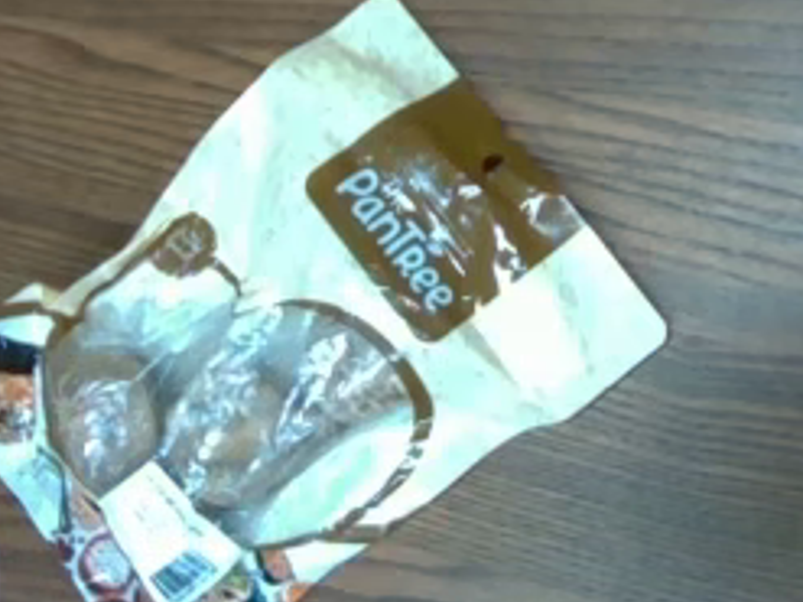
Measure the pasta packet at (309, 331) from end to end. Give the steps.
Physical span ≈ 22.0 cm
Endpoints: (53, 538), (526, 156)
Span in the image = √((526 − 53)² + (538 − 156)²) = 608 px
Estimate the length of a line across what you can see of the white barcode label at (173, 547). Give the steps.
Physical span ≈ 4.7 cm
Endpoints: (121, 486), (208, 587)
Span in the image = √((208 − 121)² + (587 − 486)²) = 133 px
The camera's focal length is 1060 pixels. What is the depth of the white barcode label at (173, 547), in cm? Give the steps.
Distance from the camera = focal length × physical span ÷ span in the image = 1060 × 4.7 ÷ 133 = 37.5 cm
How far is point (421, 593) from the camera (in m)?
0.363
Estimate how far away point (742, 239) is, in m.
0.341
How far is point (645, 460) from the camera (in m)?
0.345
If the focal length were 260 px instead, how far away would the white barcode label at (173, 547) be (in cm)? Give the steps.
Distance from the camera = focal length × physical span ÷ span in the image = 260 × 4.7 ÷ 133 = 9.2 cm
